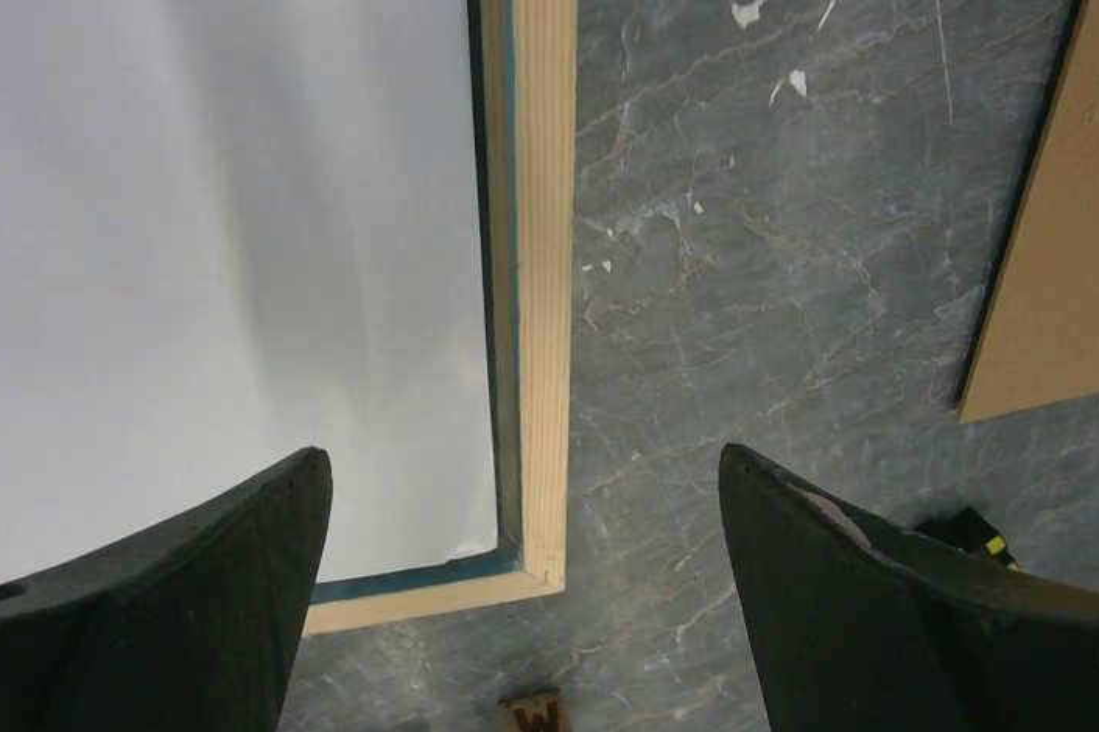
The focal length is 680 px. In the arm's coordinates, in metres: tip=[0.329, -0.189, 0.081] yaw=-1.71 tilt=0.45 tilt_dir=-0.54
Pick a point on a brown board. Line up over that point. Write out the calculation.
Brown board: at (1081, 326)
Spot straight below the gripper: (487, 352)
Error right in the picture ≈ 0.225 m
Error up in the picture ≈ -0.014 m (measured parallel to the ground, though from here the point appears above the landing spot)
Picture right, in the arm's axes = (cos(yaw), sin(yaw)) = (cos(-1.71), sin(-1.71)) = (-0.139, -0.990)
Picture up, in the arm's axes = (-sin(yaw), cos(yaw)) = (0.990, -0.139)
Move = error right × picture right + error up × picture up = 0.225 × (-0.139, -0.990) + (-0.014) × (0.990, -0.139) = (-0.045, -0.221) m
New position = tip + move = (0.329, -0.189) + (-0.045, -0.221) = (0.284, -0.410) m
Length of the move = √((-0.045)² + (-0.221)²) = 0.226 m
Lined up to begin with (within 0.02 m)? 0.226 ≥ 0.02, so no
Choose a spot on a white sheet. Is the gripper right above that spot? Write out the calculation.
White sheet: at (173, 276)
Spot straight below the gripper: (487, 352)
Error right in the picture ≈ -0.081 m
Error up in the picture ≈ 0.028 m
Picture right, in the arm's axes = (cos(yaw), sin(yaw)) = (cos(-1.71), sin(-1.71)) = (-0.139, -0.990)
Picture up, in the arm's axes = (-sin(yaw), cos(yaw)) = (0.990, -0.139)
Move = error right × picture right + error up × picture up = -0.081 × (-0.139, -0.990) + 0.028 × (0.990, -0.139) = (0.039, 0.076) m
New position = tip + move = (0.329, -0.189) + (0.039, 0.076) = (0.368, -0.113) m
Length of the move = √(0.039² + 0.076²) = 0.085 m
Lined up (within 0.02 m)? 0.085 ≥ 0.02, so no
